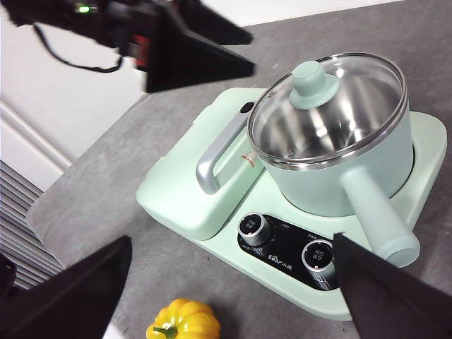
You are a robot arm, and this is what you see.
in-plane offset from the tool axis to the yellow-orange pumpkin:
5.2 centimetres left, then 20.1 centimetres down
the small steamer lateral offset from the jaws:
10.3 centimetres right
forward reach from the jaw tips to the yellow-orange pumpkin:
15.2 centimetres
